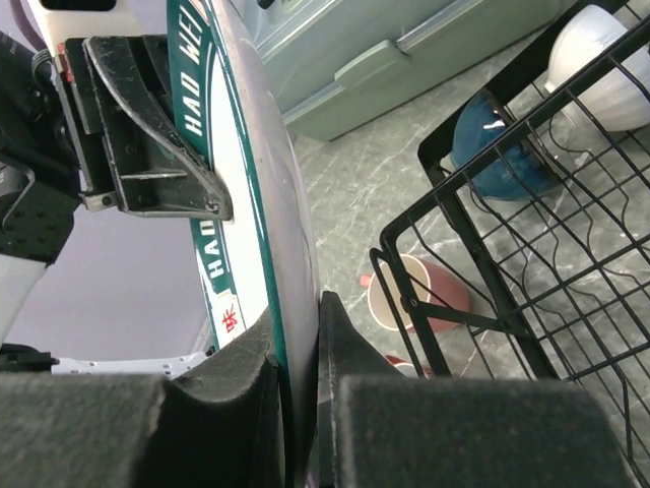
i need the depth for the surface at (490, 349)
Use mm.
That's 488 mm.
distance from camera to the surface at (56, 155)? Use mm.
Looks like 316 mm.
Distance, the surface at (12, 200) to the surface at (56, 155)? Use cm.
4.6 cm
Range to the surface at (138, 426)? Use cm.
It's 3.1 cm away.
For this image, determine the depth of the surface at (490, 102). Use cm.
The depth is 41.0 cm.
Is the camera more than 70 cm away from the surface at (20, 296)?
no
